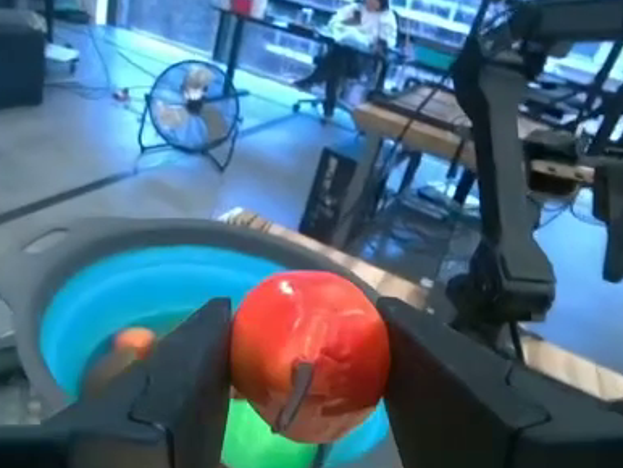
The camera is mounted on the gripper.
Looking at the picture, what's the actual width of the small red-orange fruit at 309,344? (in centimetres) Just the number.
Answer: 2.8
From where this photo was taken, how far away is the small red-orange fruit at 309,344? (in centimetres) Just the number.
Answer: 8.5
